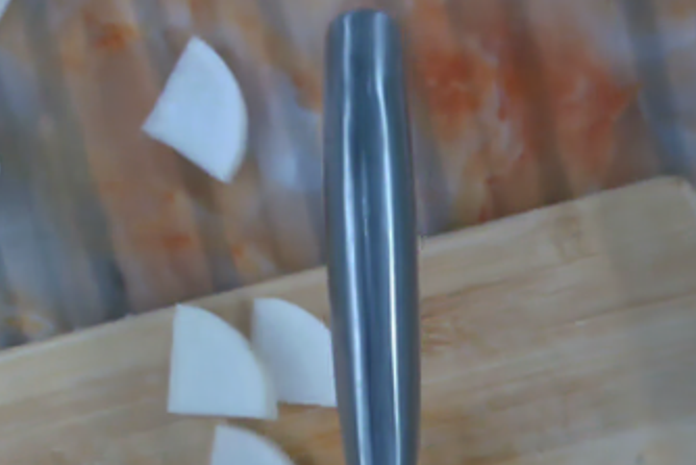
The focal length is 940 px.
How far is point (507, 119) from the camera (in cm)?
32.5
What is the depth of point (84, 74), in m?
0.330
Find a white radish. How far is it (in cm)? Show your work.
Pixel: (194, 124)
Edges: (167, 82), (246, 133)
Apparent size = √((246 − 167)² + (133 − 82)²) = 94 px
Real size ≈ 3.2 cm
Distance = focal length × real size ÷ apparent size = 940 × 3.2 ÷ 94 = 32.0 cm
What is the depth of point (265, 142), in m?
0.329
